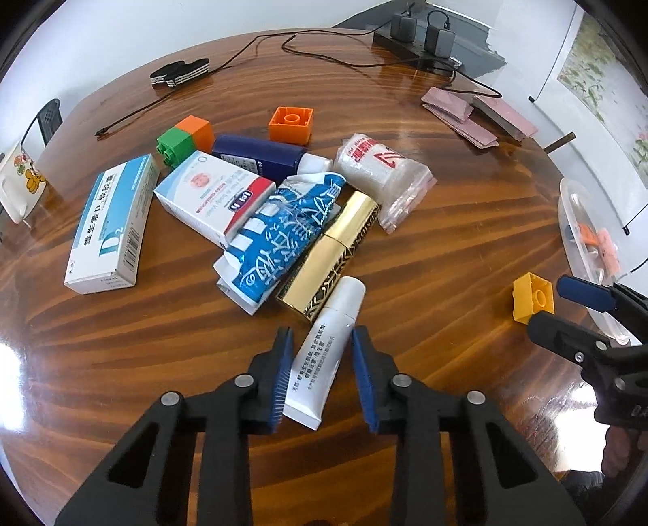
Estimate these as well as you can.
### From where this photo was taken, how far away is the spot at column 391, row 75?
approx. 285 mm

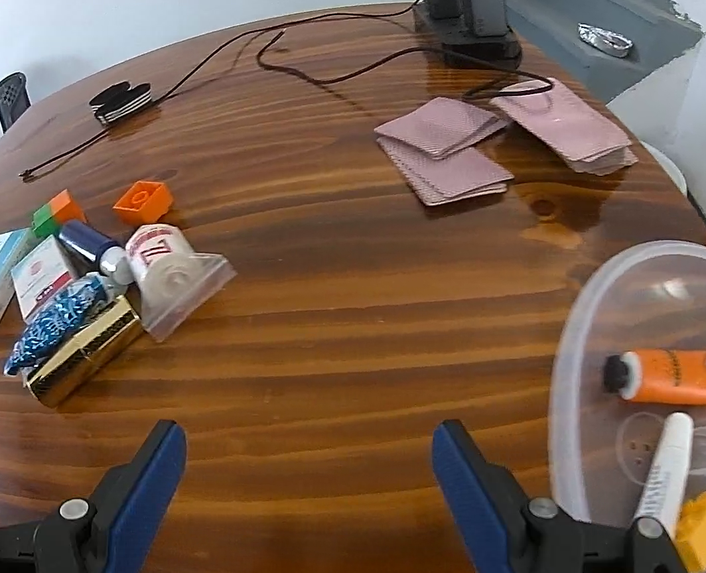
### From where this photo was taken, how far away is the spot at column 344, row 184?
approx. 277 mm

